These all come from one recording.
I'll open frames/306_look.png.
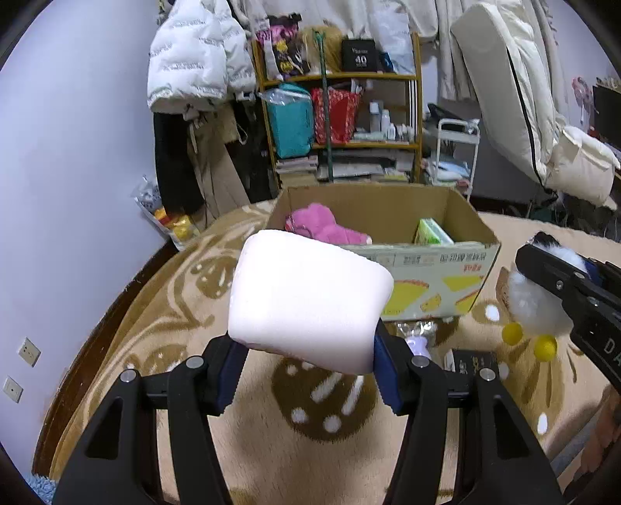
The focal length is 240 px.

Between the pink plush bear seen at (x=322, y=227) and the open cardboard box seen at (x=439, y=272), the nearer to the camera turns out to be the open cardboard box.
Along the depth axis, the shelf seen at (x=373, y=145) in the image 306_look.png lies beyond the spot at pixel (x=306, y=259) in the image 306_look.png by 857 mm.
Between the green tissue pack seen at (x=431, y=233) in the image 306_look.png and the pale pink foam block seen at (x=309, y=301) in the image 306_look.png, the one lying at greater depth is the green tissue pack.
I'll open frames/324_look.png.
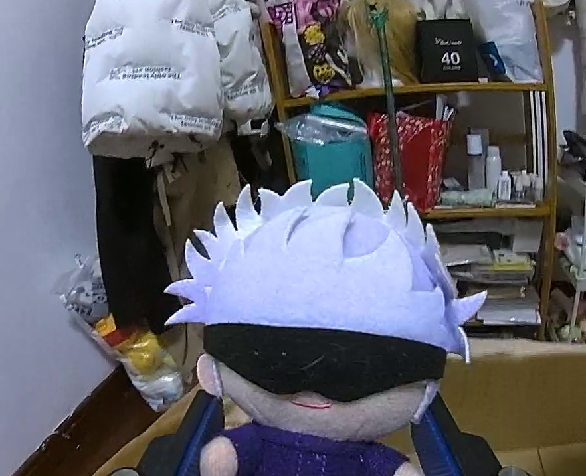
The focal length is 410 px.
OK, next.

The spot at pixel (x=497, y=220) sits 1011 mm from the camera.
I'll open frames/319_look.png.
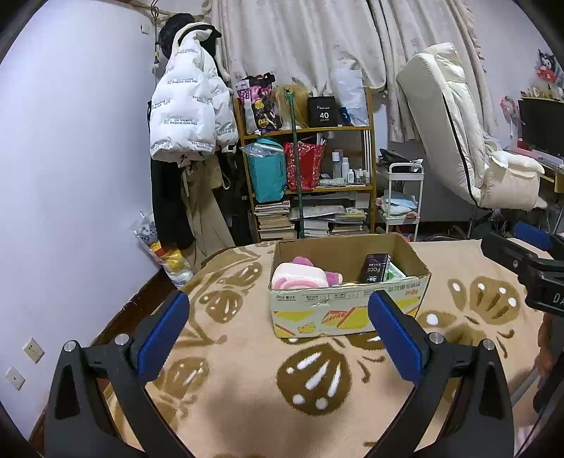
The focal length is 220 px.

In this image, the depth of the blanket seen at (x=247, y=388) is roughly 251 mm.
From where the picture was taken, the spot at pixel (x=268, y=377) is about 266 mm away.
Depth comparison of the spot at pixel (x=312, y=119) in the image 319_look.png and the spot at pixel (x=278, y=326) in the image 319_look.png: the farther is the spot at pixel (x=312, y=119) in the image 319_look.png.
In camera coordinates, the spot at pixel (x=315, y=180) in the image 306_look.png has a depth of 1076 mm.
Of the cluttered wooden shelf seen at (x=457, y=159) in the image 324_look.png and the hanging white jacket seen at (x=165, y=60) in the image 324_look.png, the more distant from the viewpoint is the cluttered wooden shelf.
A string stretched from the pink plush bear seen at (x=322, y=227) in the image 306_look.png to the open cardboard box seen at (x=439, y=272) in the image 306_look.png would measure 156 mm.
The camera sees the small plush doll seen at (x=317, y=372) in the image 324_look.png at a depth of 87 mm.
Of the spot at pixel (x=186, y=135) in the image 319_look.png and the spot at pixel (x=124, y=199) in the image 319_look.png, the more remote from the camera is the spot at pixel (x=124, y=199) in the image 319_look.png.
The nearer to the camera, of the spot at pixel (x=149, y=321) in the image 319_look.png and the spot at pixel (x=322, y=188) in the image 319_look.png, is the spot at pixel (x=149, y=321) in the image 319_look.png.
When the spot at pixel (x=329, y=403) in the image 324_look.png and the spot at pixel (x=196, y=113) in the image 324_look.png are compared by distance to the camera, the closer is the spot at pixel (x=329, y=403) in the image 324_look.png.
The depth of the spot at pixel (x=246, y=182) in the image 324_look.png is 1146 mm.
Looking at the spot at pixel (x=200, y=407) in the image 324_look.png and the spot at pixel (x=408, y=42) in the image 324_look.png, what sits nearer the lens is the spot at pixel (x=200, y=407) in the image 324_look.png.
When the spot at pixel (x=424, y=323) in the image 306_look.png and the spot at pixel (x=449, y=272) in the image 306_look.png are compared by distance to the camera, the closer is the spot at pixel (x=449, y=272) in the image 306_look.png.
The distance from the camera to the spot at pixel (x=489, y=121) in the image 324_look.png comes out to 1117 mm.
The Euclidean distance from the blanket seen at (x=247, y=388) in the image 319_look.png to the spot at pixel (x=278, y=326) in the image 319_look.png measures 110 mm.
